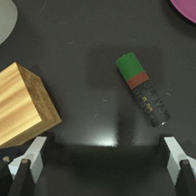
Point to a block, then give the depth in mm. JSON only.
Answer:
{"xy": [14, 108], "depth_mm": 122}

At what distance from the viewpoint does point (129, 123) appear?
16.1cm

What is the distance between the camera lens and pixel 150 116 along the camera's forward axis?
0.479 ft

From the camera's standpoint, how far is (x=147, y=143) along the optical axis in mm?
157

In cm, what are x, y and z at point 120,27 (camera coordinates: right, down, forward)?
(2.3, -7.0, 17.4)

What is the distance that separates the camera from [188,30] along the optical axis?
0.550 ft

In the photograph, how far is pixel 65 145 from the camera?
16.4 cm

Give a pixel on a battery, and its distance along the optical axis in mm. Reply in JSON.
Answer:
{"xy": [143, 89], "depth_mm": 146}

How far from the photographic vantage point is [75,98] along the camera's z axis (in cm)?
16.9

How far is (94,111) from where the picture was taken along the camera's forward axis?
0.543 feet

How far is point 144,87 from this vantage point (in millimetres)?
146
